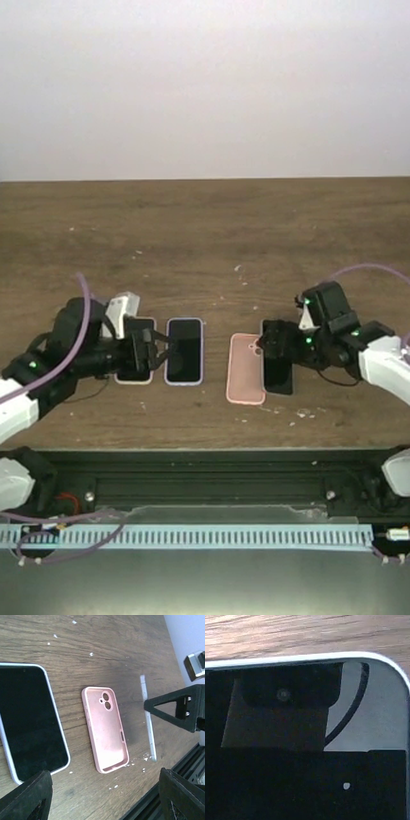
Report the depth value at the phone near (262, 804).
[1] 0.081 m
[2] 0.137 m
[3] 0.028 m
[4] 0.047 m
1
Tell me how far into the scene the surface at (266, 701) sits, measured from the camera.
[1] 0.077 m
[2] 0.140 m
1
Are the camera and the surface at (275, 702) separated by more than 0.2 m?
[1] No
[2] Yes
1
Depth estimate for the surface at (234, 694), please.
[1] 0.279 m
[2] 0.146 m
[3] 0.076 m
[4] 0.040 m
3
